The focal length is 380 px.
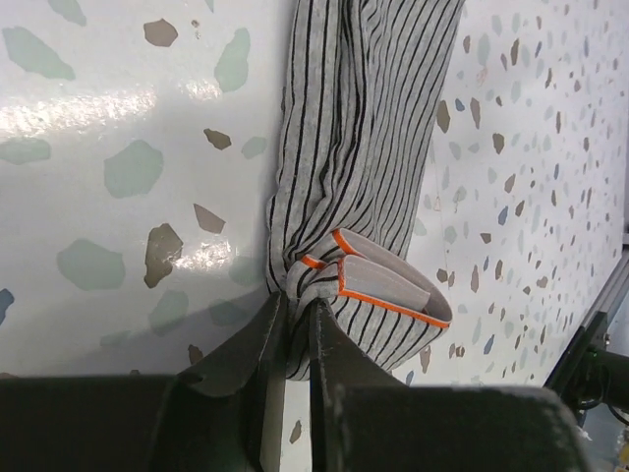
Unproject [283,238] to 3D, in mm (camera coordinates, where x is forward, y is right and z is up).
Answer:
(149, -14, 0)

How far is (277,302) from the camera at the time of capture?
0.436 ft

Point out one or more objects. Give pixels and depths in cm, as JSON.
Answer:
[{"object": "underwear", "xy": [364, 128], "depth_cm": 16.5}, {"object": "orange-edged waistband", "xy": [388, 285], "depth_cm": 16.0}]

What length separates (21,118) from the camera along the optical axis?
0.096m

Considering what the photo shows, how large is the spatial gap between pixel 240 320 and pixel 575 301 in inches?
18.36

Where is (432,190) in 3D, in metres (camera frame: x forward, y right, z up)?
(0.225, 0.066, 0.029)

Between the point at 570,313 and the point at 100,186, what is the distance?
1.661ft

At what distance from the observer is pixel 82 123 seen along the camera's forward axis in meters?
0.105

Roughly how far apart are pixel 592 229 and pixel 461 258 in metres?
0.330

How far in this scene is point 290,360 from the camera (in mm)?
151

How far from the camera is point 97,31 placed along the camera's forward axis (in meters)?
0.105

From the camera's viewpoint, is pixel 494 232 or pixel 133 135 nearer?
pixel 133 135

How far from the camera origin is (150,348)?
0.125 meters

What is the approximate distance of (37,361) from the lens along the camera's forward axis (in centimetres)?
10.4

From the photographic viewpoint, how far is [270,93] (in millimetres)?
145

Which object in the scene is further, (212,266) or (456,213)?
(456,213)

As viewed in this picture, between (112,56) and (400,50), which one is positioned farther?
(400,50)

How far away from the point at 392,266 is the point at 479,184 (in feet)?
0.447
